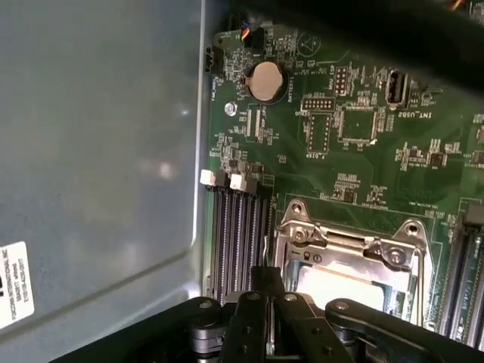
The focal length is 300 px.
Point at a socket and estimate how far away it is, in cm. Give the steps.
Pixel: (344, 261)
Opposite edges: (275, 247), (431, 274)
Apparent size = √((431 - 275)² + (274 - 247)²) = 158 px
True size ≈ 7.5 cm
Depth = focal length · true size / apparent size = 300 · 7.5 / 158 = 14.2 cm
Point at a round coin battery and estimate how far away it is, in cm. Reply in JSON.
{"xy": [266, 80], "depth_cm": 15.6}
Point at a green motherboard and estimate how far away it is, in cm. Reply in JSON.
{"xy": [363, 162], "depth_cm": 14.2}
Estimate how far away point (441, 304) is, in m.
0.132
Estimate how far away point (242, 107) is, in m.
0.172
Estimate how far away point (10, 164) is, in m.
0.101
